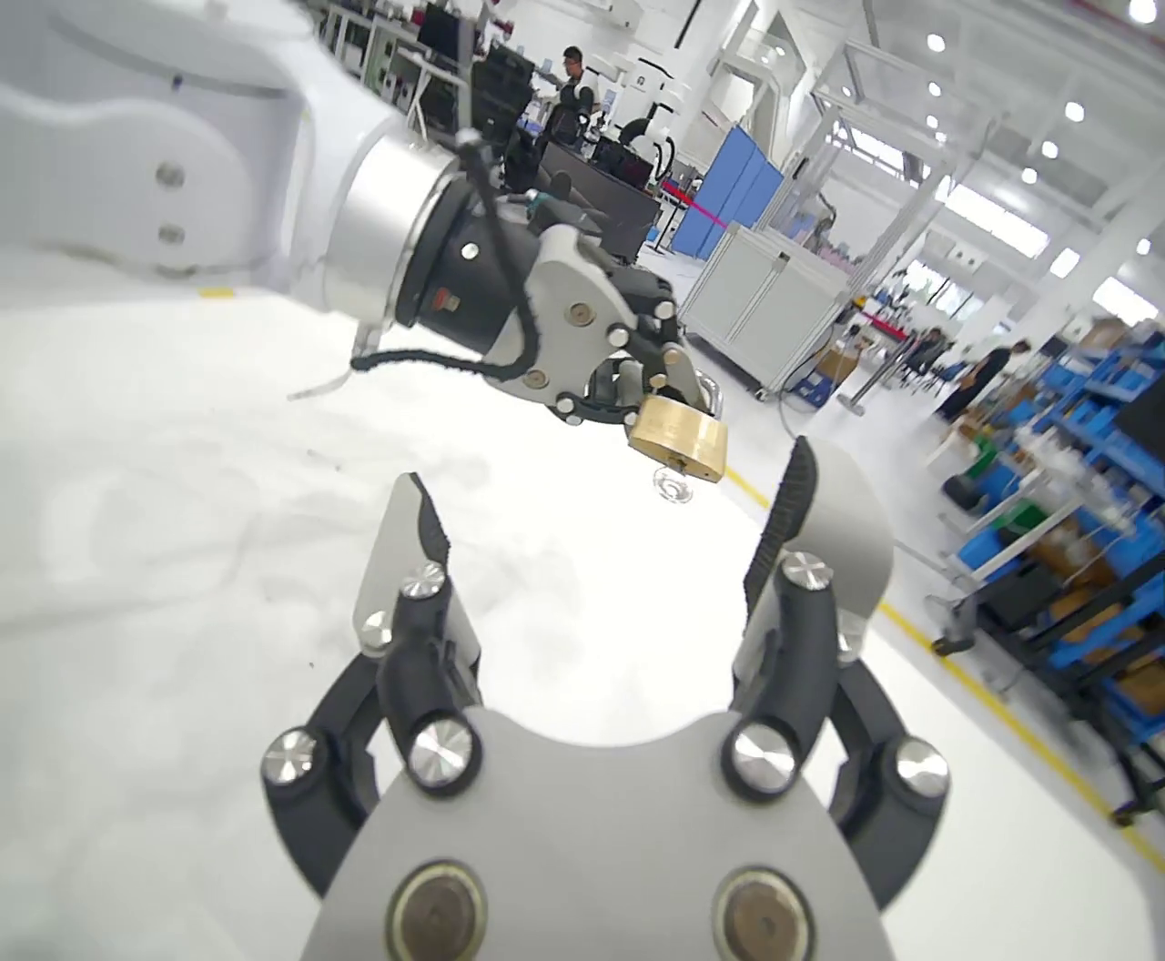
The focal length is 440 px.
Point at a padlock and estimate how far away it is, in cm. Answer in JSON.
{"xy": [682, 439], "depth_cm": 19.7}
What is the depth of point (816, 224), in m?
2.776
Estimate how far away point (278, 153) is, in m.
0.128
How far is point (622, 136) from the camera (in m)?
3.550
